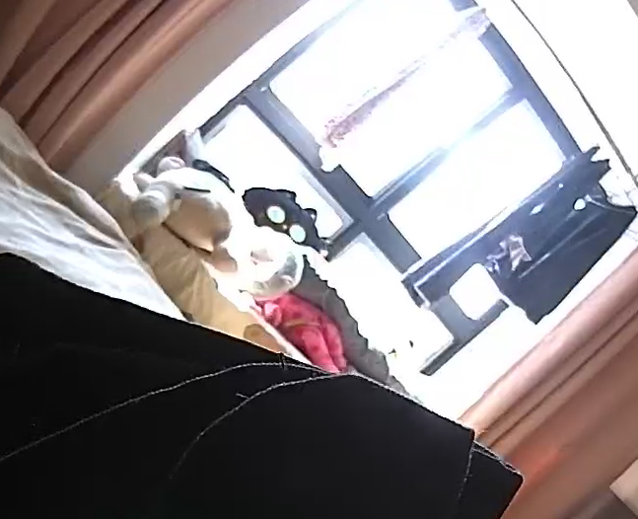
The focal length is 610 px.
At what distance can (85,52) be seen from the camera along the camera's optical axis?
4.559 feet

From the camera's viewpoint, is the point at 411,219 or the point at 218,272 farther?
the point at 411,219

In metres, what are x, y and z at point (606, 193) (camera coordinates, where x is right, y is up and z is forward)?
(1.073, 0.308, 2.135)

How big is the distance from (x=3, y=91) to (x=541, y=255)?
175.1 centimetres

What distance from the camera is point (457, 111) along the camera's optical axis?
2.441 m

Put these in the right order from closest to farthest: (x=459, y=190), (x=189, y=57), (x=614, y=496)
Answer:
1. (x=189, y=57)
2. (x=614, y=496)
3. (x=459, y=190)

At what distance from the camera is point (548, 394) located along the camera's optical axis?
5.519 ft

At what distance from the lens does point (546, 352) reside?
5.553ft

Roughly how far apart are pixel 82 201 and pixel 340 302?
2.985 feet

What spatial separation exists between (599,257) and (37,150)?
5.909 ft

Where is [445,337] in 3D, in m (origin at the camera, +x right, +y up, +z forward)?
(0.554, -0.333, 2.621)

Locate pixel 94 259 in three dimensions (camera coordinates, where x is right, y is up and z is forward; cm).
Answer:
(-45.4, 1.7, 119.0)

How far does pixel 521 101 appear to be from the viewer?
7.970 feet

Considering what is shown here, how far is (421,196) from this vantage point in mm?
2508

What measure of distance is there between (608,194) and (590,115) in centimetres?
32.4

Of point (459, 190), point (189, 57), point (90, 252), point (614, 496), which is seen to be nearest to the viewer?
point (90, 252)

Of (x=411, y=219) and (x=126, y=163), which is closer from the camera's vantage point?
(x=126, y=163)

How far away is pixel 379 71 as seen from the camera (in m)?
2.313

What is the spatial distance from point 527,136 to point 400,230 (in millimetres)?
694

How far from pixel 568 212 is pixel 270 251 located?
3.569 feet

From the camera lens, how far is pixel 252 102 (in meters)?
2.370

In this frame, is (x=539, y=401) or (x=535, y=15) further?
(x=535, y=15)

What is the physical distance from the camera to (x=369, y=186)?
2486mm
